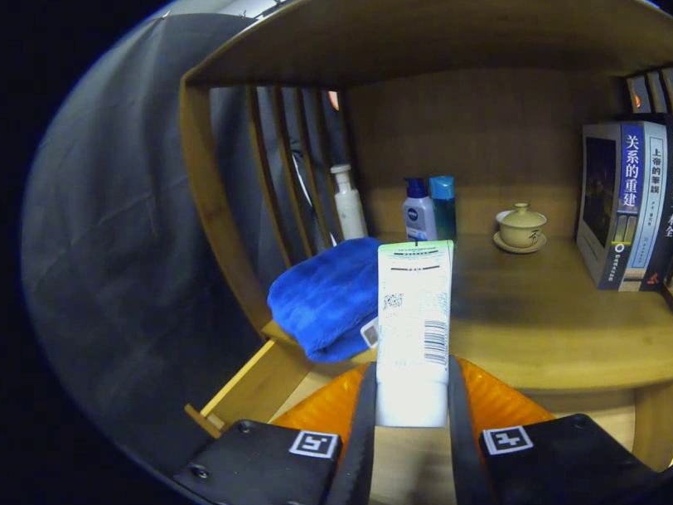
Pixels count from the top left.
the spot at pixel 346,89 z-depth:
497 mm
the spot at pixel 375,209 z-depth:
633 mm
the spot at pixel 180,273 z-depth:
856 mm
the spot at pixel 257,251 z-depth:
1184 mm
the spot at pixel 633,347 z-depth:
133 mm
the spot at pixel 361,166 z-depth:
593 mm
